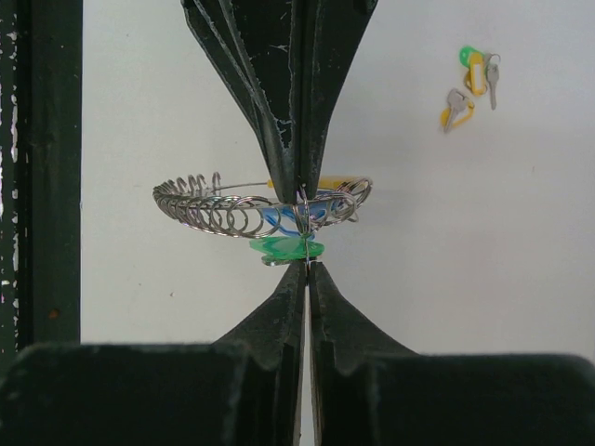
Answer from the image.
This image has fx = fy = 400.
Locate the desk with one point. (490, 308)
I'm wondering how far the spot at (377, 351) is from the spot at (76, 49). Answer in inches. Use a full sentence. The segment joining the spot at (76, 49) and the spot at (377, 351) has a length of 13.3 inches.
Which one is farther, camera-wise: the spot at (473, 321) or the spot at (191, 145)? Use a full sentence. Given the spot at (473, 321) and the spot at (191, 145), the farther one from the lens is the spot at (473, 321).
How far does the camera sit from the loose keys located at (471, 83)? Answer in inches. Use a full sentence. The camera is separated from the loose keys located at (471, 83) by 18.1 inches.
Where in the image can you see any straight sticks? I don't see the straight sticks anywhere in the frame.
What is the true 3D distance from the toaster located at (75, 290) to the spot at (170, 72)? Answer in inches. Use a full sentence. I can't answer that: there isn't a toaster in the photo.
